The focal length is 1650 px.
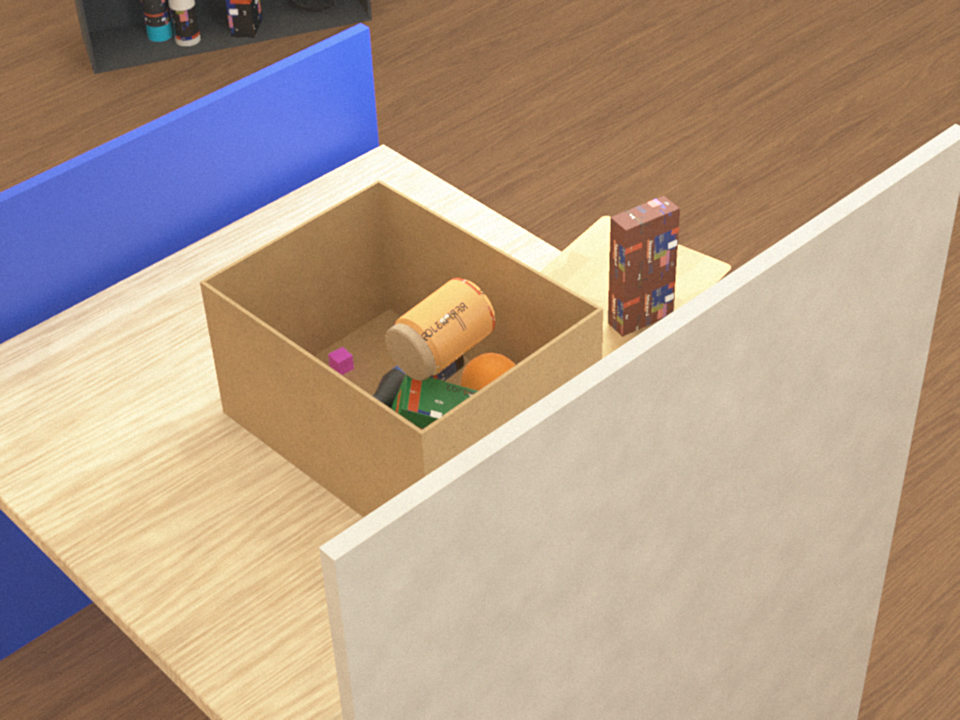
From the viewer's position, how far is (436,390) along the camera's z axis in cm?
199.7

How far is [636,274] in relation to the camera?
2213 mm

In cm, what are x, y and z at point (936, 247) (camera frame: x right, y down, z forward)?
(51.2, -12.6, 184.8)

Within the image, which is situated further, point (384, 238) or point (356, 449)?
point (384, 238)

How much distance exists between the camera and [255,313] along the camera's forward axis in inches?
83.92

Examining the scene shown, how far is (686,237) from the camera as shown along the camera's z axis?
343.8 cm

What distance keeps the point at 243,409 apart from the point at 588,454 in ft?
2.377

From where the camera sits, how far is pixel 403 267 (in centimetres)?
224.9

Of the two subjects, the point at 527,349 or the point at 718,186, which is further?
the point at 718,186

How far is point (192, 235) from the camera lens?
2495 millimetres

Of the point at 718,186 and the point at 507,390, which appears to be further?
the point at 718,186

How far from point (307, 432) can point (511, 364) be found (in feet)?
0.872

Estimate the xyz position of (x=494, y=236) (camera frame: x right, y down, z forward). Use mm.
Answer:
(22, -184, 2457)

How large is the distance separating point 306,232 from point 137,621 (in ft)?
1.787

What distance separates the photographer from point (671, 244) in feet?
7.276

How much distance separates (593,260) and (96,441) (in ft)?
2.480

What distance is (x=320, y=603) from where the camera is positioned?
1.926 meters
